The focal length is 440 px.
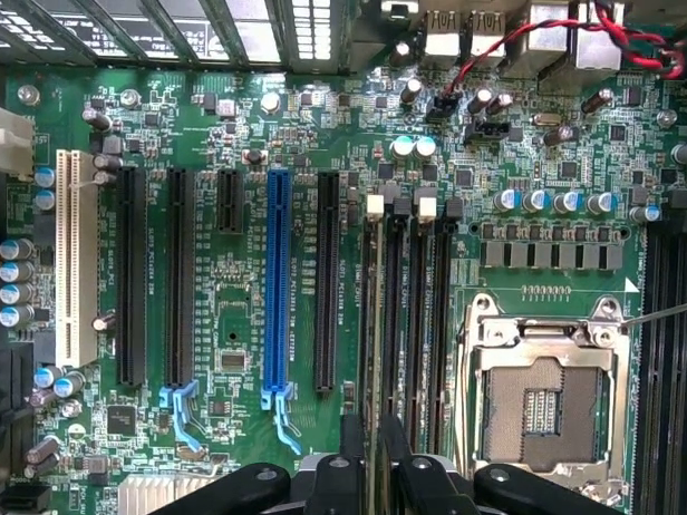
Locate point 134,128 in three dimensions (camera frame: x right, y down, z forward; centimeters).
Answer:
(-8.9, -5.5, 18.6)

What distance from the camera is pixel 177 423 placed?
176mm

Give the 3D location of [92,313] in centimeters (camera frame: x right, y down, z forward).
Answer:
(-10.5, 2.4, 18.1)

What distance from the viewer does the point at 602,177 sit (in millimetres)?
194

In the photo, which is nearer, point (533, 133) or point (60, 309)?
point (60, 309)

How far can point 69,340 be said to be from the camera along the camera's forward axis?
0.568 feet

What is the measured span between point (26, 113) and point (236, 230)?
10.3 centimetres

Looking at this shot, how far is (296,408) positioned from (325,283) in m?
0.057

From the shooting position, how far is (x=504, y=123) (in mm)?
181

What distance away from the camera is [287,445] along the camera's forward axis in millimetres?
192

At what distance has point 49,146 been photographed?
0.604ft

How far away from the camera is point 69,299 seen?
0.568 feet

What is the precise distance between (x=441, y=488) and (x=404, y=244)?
11.5 cm

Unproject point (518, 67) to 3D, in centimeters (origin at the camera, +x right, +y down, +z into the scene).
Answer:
(7.1, -7.8, 18.0)

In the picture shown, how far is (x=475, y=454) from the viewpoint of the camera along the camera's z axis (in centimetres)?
19.2

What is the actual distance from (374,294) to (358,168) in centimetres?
5.5

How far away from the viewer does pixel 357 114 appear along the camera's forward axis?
19.0cm

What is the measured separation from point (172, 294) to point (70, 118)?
87mm

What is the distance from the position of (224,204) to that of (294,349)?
69 mm
